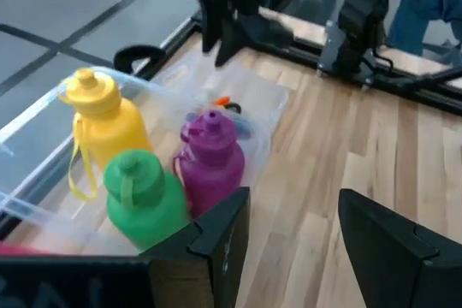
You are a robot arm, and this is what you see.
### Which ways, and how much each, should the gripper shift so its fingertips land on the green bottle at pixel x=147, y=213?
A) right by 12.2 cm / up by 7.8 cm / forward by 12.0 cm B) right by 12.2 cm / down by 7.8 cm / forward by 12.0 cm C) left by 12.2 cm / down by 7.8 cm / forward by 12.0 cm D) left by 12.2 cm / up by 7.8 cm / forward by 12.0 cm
C) left by 12.2 cm / down by 7.8 cm / forward by 12.0 cm

